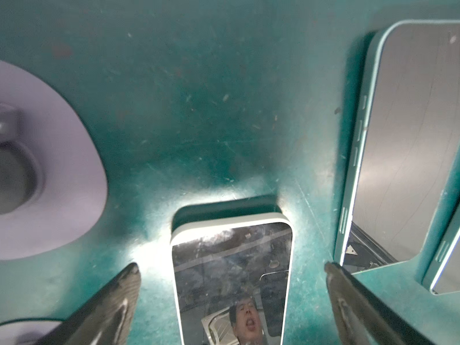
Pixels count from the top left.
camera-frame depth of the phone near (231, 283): 12.0 cm
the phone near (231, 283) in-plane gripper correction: 0.1 cm left, 2.7 cm down
